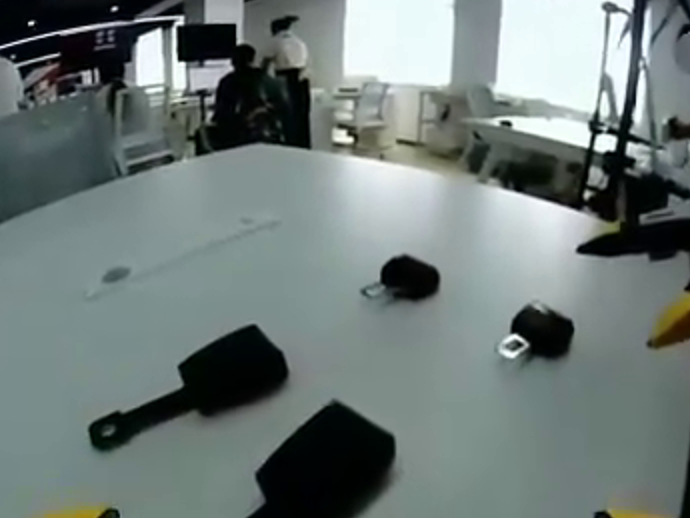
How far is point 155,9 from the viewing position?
5.321 metres

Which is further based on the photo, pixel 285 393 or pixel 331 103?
pixel 331 103

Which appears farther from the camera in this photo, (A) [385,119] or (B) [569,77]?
(A) [385,119]

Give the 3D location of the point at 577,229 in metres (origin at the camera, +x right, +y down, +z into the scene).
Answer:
(0.374, -0.057, 0.614)

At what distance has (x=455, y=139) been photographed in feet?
14.177

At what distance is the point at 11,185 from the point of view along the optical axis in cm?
78.7

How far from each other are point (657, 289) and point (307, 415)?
0.468m

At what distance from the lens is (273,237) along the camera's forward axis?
0.561 meters

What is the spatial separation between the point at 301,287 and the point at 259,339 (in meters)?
0.134

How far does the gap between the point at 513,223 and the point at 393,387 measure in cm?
41.9

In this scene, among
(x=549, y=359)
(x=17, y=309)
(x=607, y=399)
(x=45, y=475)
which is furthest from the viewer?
(x=17, y=309)

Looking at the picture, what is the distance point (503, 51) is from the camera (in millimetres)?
3853

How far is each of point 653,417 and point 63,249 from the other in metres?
0.764

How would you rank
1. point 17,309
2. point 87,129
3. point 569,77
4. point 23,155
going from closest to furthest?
point 17,309 < point 23,155 < point 87,129 < point 569,77

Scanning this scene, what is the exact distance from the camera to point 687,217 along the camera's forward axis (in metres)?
0.273

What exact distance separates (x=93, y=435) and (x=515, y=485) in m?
0.288

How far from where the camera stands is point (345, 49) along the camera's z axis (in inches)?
195.80

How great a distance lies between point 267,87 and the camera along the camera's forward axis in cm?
311.5

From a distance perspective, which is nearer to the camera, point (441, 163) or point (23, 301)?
point (23, 301)

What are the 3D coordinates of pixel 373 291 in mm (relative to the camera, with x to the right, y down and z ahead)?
(28, 32, 427)

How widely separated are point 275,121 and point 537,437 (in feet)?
10.904

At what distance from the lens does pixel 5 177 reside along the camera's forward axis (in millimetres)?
777

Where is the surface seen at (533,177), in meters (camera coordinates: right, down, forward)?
(1.207, -0.556, 2.524)
